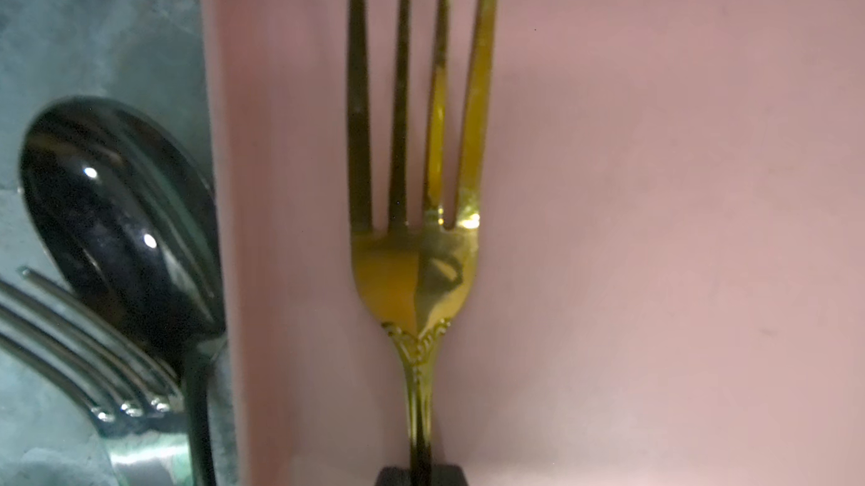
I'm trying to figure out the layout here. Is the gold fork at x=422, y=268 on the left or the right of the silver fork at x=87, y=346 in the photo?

right

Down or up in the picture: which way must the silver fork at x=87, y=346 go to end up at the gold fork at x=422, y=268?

up

